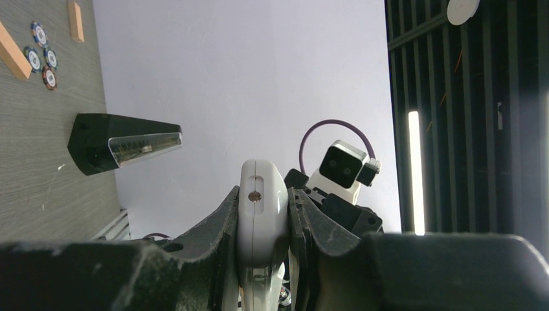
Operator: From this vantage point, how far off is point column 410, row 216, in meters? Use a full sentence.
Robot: Point column 410, row 216 is at a depth of 2.746 m.
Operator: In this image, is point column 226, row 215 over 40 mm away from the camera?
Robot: yes
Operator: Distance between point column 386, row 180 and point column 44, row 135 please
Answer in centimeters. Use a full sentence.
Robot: Measured in 3D, the distance from point column 386, row 180 to point column 44, row 135 is 96.9 cm.
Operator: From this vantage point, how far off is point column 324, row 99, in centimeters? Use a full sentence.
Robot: Point column 324, row 99 appears at a camera distance of 93.4 cm.
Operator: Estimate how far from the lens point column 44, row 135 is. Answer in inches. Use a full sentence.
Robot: The distance from the camera to point column 44, row 135 is 17.3 in.
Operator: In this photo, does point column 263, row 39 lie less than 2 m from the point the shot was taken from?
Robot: yes
